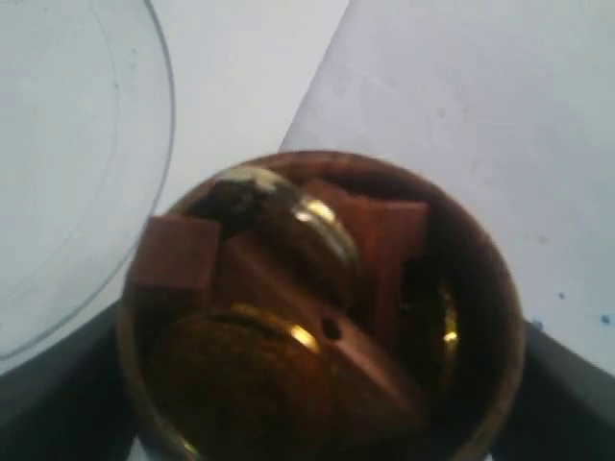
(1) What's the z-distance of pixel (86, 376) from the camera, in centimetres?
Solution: 7.8 cm.
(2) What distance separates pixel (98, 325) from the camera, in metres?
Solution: 0.090 m.
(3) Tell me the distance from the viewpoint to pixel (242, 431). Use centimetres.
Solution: 6.2 cm.
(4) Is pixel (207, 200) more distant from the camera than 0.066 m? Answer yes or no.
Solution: Yes.
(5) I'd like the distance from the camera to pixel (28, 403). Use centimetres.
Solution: 6.5 cm.
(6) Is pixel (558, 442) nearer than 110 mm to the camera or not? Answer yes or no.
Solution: Yes.
